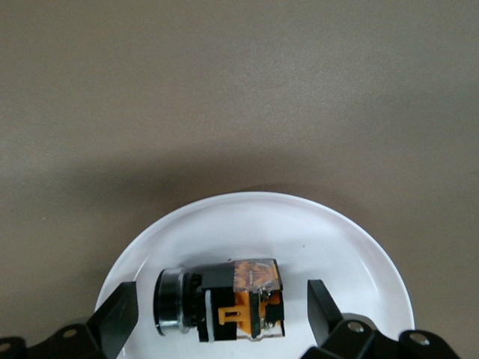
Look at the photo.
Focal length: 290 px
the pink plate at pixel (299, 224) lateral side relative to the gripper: right
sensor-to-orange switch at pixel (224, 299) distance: 144 millimeters
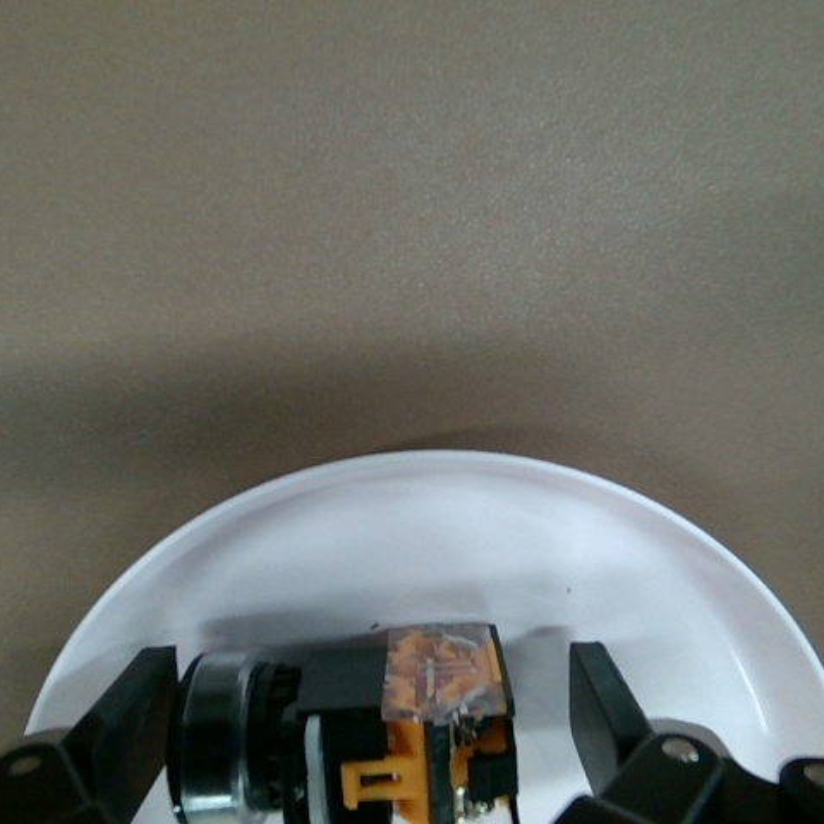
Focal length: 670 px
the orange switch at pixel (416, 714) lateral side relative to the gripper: right
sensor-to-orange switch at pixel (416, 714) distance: 122 millimeters
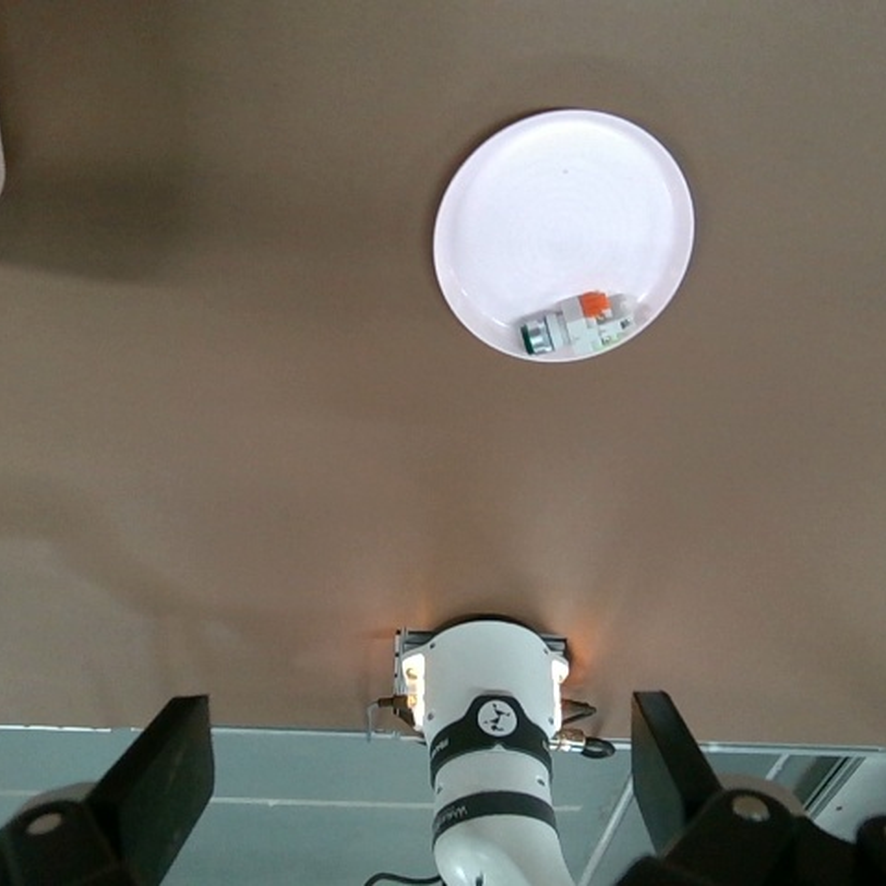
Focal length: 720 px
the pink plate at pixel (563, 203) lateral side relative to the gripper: right
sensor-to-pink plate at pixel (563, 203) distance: 502 millimeters
